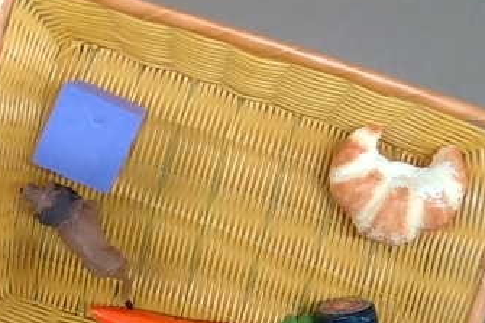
Question: Give your best guess for how wide the purple block is. Roughly is fine. Reply in plain English.
Answer: 59mm, roughly.

Question: What distance is the orange woven tray from the camera at? Roughly is fine. Reply in plain English.
Answer: It's about 464mm away.

